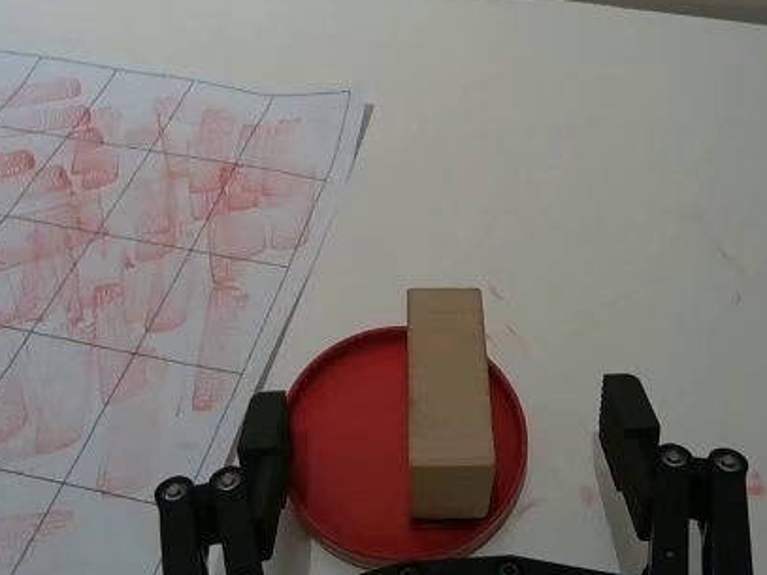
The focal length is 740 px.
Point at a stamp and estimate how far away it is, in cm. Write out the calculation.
Pixel: (445, 402)
Opposite edges: (451, 289), (451, 519)
Span in pixels = 519 - 289 = 230 px
True span ≈ 5.0 cm
Distance from the camera = focal length × true span / span in pixels = 740 × 5.0 / 230 = 16.1 cm
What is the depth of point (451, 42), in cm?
29.8
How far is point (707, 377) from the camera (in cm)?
20.7
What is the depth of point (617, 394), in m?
0.169
